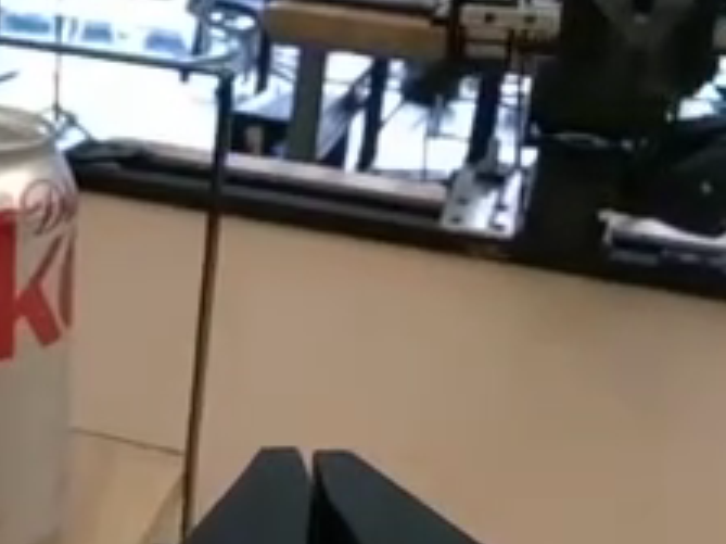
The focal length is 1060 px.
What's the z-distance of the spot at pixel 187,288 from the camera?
about 667 millimeters

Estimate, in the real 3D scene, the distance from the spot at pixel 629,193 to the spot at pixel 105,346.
about 388 millimeters

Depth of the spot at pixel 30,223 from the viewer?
about 249 millimeters

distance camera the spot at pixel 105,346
about 564 millimeters

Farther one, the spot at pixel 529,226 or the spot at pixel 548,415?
the spot at pixel 529,226

